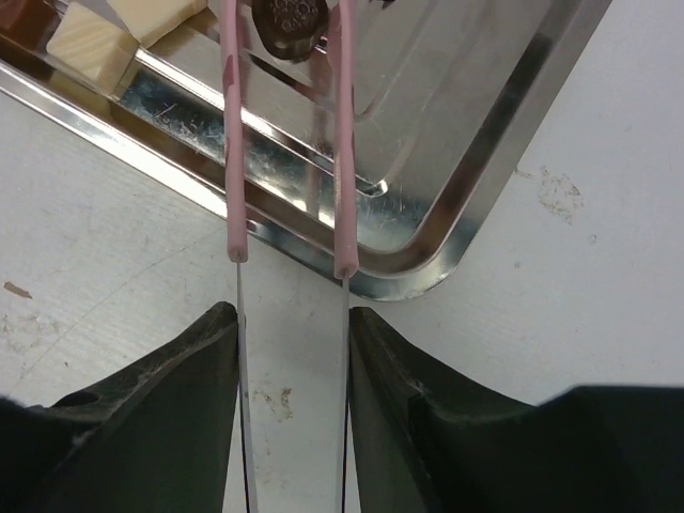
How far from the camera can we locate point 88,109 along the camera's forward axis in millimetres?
183

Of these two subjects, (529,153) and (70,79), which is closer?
(70,79)

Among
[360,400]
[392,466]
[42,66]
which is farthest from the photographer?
[42,66]

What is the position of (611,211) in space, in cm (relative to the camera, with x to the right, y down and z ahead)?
(12.7, -2.1, 23.0)

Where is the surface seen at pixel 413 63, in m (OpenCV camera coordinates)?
(0.031, -0.086, 0.209)

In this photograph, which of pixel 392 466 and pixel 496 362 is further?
pixel 496 362

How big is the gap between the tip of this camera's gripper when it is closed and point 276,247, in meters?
0.05

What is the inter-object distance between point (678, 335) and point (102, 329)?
0.894 ft

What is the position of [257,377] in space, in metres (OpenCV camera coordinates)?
(-0.039, 0.055, 0.207)

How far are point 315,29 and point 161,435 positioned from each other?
16.2 cm

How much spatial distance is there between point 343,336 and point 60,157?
0.15 m

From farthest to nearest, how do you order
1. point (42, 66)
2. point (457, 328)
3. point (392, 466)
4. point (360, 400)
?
1. point (457, 328)
2. point (42, 66)
3. point (360, 400)
4. point (392, 466)

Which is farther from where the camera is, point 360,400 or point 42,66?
point 42,66

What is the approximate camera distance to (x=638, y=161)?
23.0 centimetres

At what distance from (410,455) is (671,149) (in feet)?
0.78

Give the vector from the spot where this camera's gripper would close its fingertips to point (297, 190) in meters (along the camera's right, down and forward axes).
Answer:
(-0.003, -0.047, 0.055)

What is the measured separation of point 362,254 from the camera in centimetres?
20.7

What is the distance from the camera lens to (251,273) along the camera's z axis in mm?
203

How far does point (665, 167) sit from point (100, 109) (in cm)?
25.9

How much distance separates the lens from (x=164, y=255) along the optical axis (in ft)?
0.65

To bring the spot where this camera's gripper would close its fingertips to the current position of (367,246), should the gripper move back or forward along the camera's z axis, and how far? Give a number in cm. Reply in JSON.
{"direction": "forward", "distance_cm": 6.1}

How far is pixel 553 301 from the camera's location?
0.747ft

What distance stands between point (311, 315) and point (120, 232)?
9.1 centimetres

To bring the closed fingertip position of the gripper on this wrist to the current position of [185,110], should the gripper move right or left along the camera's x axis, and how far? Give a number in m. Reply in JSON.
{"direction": "left", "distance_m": 0.051}

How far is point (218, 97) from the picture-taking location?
7.69 inches

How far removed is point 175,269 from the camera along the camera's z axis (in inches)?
7.79

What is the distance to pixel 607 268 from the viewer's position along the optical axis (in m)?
0.23
